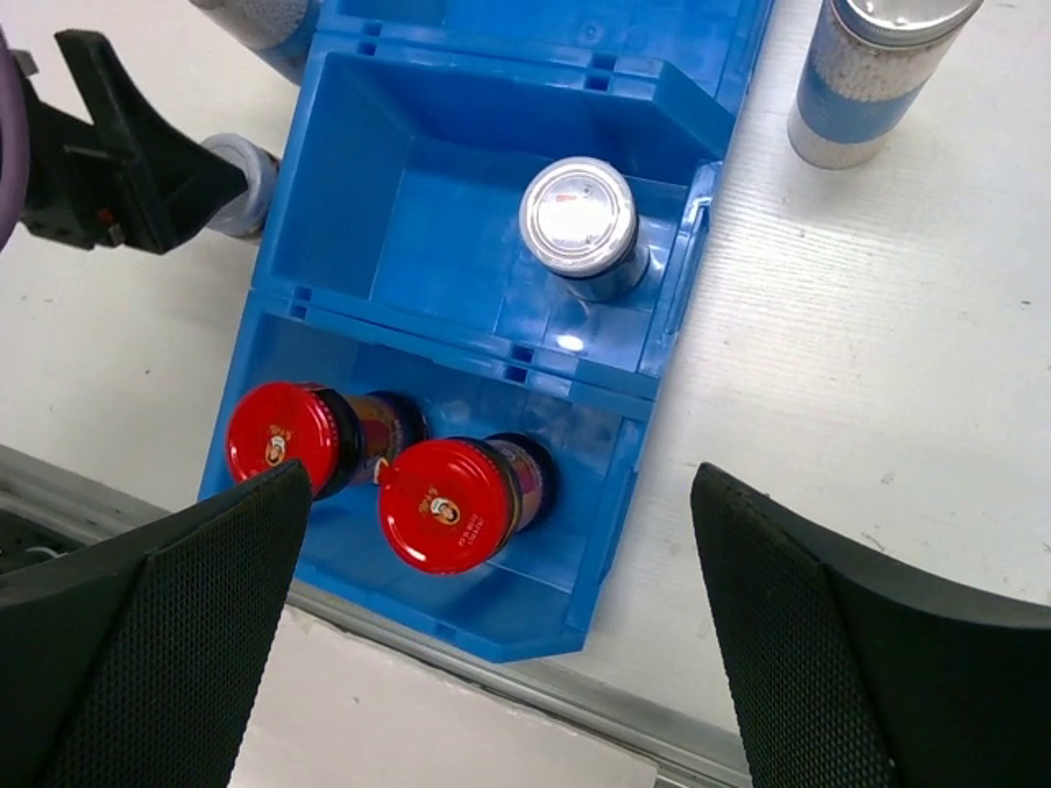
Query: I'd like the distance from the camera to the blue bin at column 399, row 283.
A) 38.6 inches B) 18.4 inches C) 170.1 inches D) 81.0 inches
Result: B)
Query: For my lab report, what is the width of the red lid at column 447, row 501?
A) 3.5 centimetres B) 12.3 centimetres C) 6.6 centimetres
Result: C)
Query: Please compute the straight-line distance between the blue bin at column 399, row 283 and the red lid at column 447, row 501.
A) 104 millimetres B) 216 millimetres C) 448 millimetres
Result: B)
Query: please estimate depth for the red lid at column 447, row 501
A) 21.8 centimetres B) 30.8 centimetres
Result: B)
